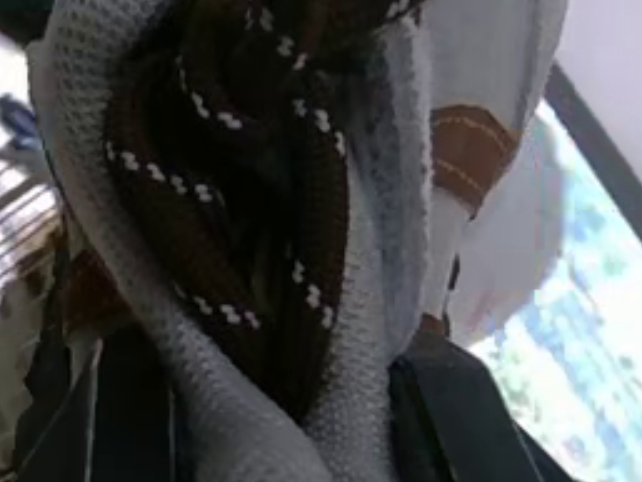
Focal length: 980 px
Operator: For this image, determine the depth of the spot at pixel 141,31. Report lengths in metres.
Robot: Roughly 0.072 metres.
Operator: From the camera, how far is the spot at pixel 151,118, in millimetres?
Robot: 70 millimetres.
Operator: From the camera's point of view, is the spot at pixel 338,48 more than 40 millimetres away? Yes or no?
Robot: Yes
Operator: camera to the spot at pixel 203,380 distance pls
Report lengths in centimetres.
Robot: The spot at pixel 203,380 sits about 6.7 centimetres away.
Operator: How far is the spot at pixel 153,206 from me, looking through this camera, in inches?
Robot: Somewhere near 2.7 inches.
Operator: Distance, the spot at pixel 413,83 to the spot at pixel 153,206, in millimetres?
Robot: Around 22 millimetres.
